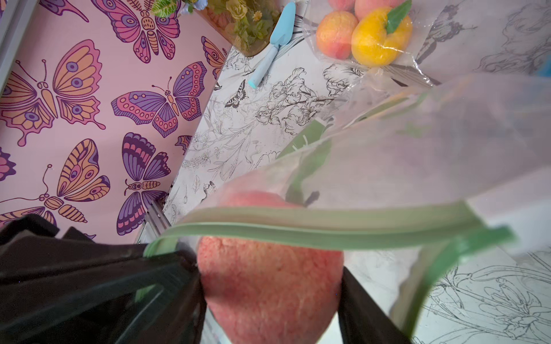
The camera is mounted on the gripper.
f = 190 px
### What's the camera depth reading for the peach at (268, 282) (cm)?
Along the camera's viewing axis, the peach at (268, 282) is 7.3 centimetres out.

